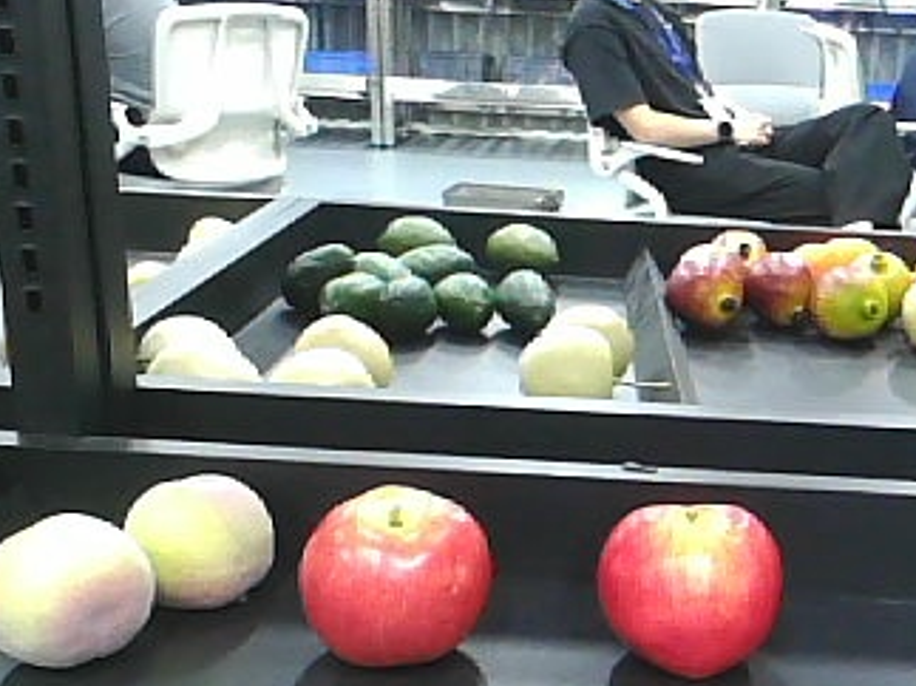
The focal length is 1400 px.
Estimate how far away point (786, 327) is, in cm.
145.1
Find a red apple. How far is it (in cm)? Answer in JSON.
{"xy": [687, 574], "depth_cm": 71.0}
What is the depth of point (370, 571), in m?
0.699
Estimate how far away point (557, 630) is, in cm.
79.3
